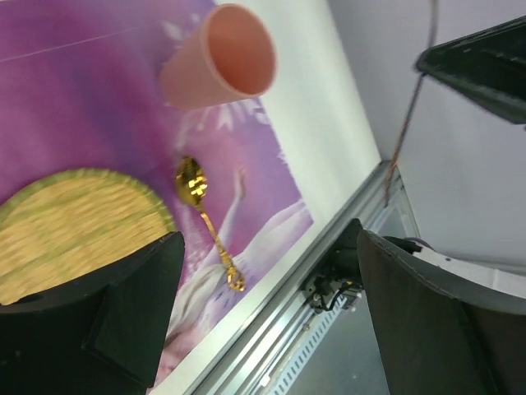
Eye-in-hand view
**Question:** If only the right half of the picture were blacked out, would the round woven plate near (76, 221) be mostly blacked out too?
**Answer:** no

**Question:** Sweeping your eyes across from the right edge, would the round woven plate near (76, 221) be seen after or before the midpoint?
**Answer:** after

